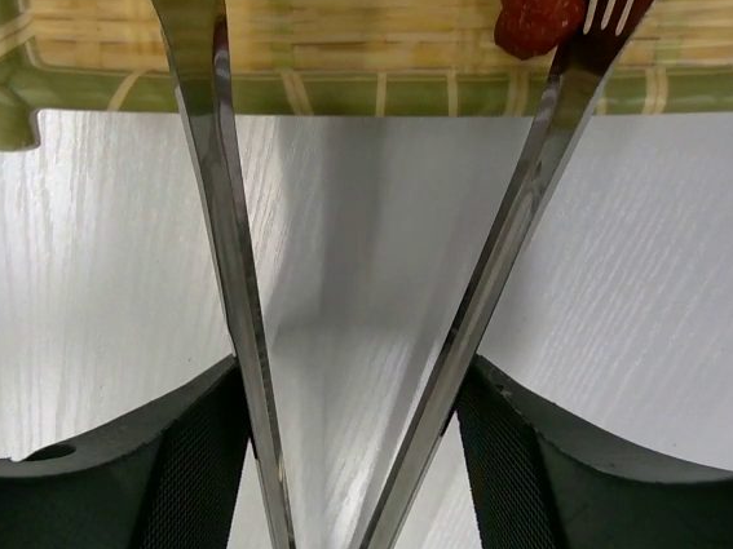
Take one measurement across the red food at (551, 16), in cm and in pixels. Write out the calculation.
Real size ≈ 1.7 cm
Endpoints: (499, 16), (584, 16)
Size in the image = 584 − 499 = 85 px
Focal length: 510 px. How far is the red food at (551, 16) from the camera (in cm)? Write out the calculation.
Depth = focal length × real size / size in the image = 510 × 1.7 / 85 = 10.2 cm
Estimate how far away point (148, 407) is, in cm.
9.7
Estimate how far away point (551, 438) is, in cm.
8.3
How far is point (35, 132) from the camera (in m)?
0.11
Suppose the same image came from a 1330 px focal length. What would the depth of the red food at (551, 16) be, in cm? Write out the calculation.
Depth = focal length × real size / size in the image = 1330 × 1.7 / 85 = 26.6 cm
